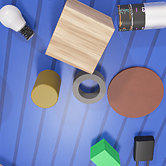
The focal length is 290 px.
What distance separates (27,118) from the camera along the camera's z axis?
0.465 m

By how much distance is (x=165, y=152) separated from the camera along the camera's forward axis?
49.1cm

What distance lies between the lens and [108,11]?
0.391 m

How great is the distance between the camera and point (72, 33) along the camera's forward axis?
0.341 meters

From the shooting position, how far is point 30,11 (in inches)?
15.49

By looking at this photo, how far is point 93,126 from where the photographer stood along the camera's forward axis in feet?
1.540

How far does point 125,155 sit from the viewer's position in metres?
0.495

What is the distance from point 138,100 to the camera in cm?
44.3
